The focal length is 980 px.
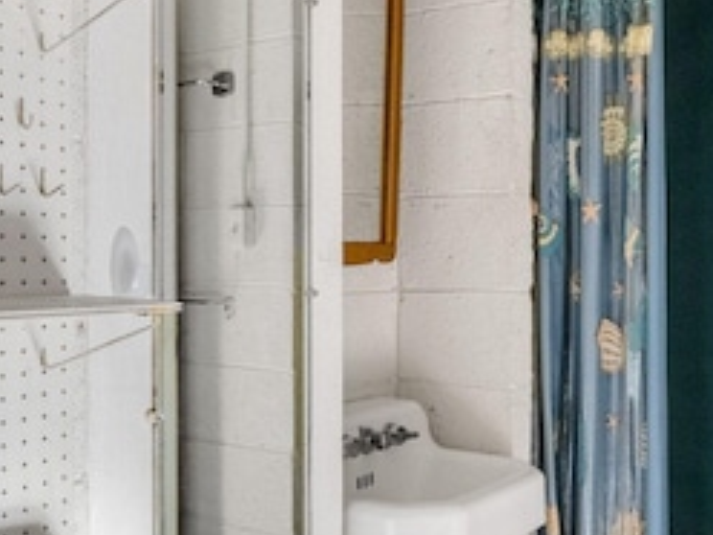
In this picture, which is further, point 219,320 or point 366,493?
point 366,493

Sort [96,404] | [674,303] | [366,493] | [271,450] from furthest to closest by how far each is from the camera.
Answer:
[674,303], [366,493], [271,450], [96,404]

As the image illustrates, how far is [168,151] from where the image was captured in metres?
1.49

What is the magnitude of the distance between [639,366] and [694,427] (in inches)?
28.8

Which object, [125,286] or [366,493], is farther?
[366,493]

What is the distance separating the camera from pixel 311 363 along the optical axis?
176cm

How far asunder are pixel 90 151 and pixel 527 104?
1.12 meters

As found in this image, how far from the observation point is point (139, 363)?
145cm

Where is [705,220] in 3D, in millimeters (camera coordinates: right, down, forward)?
(999, -136, 2704)

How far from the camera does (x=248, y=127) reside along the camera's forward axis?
1.66m

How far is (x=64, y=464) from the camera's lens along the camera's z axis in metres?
1.39

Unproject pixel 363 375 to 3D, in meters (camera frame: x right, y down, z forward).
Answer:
(0.02, 0.25, 2.31)

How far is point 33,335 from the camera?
1.36 meters

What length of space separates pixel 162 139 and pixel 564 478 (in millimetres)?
1282

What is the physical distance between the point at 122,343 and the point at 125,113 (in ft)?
1.06

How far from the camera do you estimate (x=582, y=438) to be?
221 centimetres

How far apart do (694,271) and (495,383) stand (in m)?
0.86

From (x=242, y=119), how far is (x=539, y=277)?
897 mm

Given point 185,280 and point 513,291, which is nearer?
point 185,280

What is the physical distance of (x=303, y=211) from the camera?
175 centimetres

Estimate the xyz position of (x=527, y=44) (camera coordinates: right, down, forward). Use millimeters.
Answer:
(394, -508, 2209)

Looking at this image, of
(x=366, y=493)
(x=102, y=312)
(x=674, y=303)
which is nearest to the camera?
(x=102, y=312)

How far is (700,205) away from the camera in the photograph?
8.90 ft
